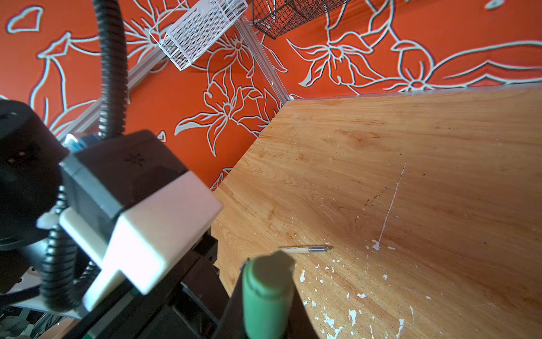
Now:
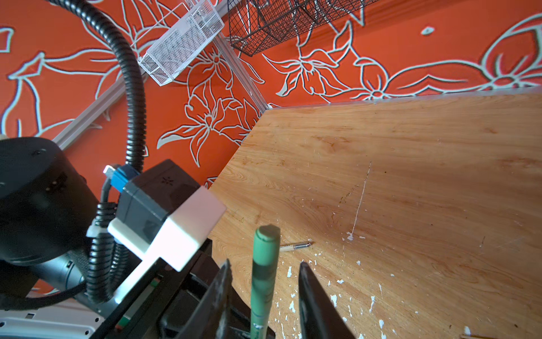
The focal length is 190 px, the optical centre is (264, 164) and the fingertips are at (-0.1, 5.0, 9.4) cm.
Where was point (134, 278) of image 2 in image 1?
[97, 289]
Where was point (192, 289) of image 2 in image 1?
[179, 306]
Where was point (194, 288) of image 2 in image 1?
[183, 305]
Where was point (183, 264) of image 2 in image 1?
[149, 285]
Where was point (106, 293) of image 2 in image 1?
[69, 299]
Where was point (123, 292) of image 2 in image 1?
[91, 300]
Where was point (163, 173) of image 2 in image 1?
[132, 147]
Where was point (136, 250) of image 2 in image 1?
[93, 254]
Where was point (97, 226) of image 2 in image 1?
[55, 215]
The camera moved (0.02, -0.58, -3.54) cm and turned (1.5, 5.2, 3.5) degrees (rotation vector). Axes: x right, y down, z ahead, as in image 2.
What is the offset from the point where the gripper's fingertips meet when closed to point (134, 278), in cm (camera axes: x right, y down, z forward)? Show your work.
In image 1: (97, 289)
Lens distortion: small
Without the rotation = (97, 289) rotated by (-1.5, -5.2, -3.5) degrees = (69, 320)
Shift in x = 69 - 134 = -65 px
Pixels from centre = 69 - 264 = -195 px
Depth = (focal length * move right - pixels from centre * move ahead) / shift = (190 * 0.02 - (-195) * (-3.54)) / (-65) = (3.8 - 690.3) / (-65) = -686.5 / (-65) = 10.6 cm
Right of the camera: about -7.3 cm
Down from the camera: about 6.0 cm
Offset = (right, down, depth) - fingertips = (-7.3, 6.0, 10.6) - (-0.1, 5.0, 9.4) = (-7.2, 1.0, 1.2) cm
Is that point where the fingertips would close? no
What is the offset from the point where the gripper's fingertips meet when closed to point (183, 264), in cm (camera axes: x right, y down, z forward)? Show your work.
In image 1: (149, 285)
Lens distortion: small
Without the rotation = (149, 285) rotated by (-1.5, -5.2, -3.5) degrees = (130, 308)
Shift in x = 130 - 183 = -53 px
Pixels from centre = 130 - 264 = -134 px
Depth = (focal length * move right - pixels from centre * move ahead) / shift = (190 * 0.02 - (-134) * (-3.54)) / (-53) = (3.8 - 474.36) / (-53) = -470.56 / (-53) = 8.9 cm
Right of the camera: about -3.8 cm
Down from the camera: about 4.4 cm
Offset = (right, down, depth) - fingertips = (-3.8, 4.4, 8.9) - (-0.1, 5.0, 9.4) = (-3.7, -0.6, -0.5) cm
Is that point where the fingertips would close? maybe
